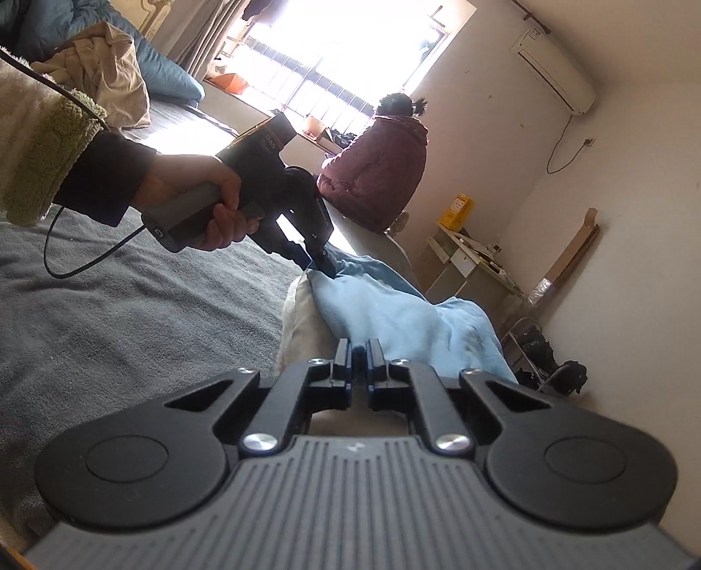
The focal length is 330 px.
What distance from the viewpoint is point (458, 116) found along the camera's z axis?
2.21 meters

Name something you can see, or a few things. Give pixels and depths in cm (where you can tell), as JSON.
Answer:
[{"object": "white garment", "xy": [298, 319]}, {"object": "maroon jacket", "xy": [376, 171], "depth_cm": 141.2}, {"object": "grey blanket", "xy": [131, 316], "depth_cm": 28.6}]

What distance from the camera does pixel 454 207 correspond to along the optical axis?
227.4 centimetres

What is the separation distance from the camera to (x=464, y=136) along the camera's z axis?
225.6 centimetres

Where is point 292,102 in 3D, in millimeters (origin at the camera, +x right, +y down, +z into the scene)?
(-635, -1643, 2852)

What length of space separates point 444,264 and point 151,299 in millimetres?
1886

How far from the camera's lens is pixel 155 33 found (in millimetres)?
1440

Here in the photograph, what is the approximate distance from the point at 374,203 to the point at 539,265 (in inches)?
48.40

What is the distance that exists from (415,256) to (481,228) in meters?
0.59

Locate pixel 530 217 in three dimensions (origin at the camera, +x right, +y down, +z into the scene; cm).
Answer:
(132.2, -41.4, 224.5)

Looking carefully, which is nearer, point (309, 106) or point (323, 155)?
point (323, 155)

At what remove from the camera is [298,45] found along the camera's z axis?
8.593ft

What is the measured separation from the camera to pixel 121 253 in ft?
1.14

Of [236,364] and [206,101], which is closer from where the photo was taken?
[236,364]

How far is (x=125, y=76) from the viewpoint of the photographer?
1.930 ft

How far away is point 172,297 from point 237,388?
1.126 ft

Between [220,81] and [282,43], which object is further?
[282,43]

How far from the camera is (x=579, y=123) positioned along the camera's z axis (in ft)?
6.86
